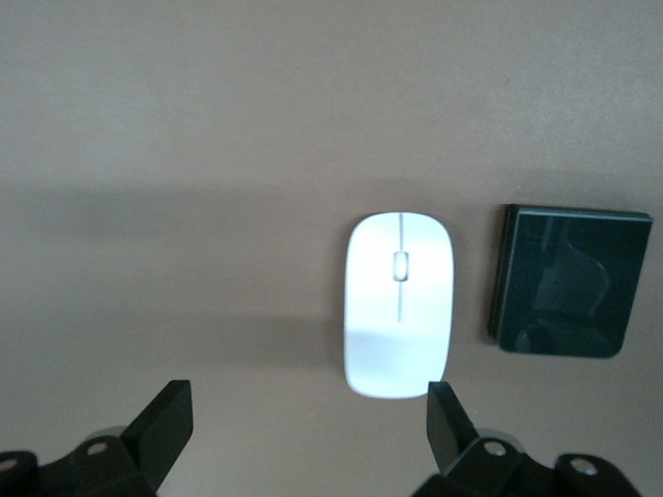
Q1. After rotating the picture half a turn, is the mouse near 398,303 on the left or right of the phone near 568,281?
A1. Right

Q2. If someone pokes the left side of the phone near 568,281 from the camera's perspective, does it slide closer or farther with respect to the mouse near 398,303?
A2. Farther

